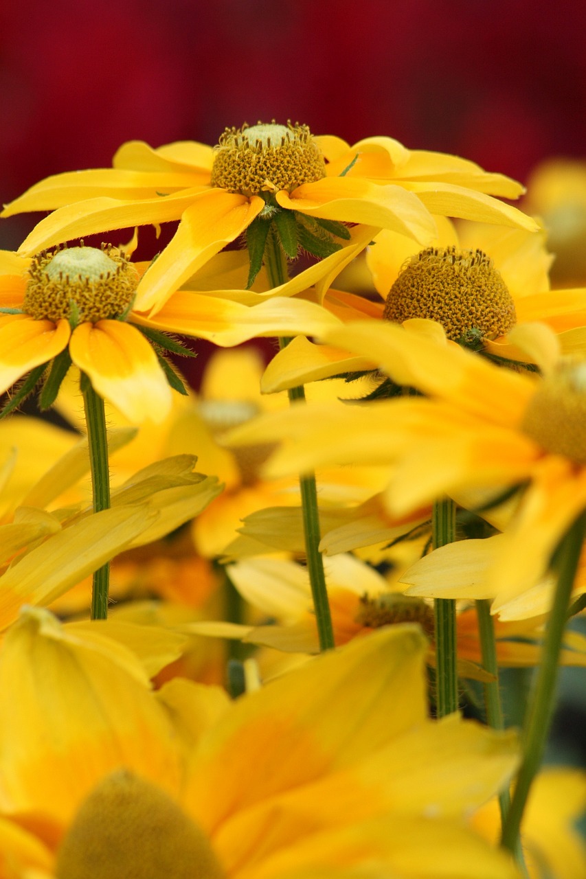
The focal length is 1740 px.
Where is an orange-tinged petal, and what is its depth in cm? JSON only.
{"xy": [309, 722], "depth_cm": 24.8}
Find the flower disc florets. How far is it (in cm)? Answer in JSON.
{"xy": [453, 292], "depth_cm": 33.7}
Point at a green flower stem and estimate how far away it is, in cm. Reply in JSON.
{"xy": [307, 479], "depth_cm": 32.5}
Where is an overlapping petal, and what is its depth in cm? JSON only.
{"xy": [122, 368], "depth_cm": 29.1}
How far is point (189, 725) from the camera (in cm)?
26.9
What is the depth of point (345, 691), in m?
0.25
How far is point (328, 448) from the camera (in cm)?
23.4
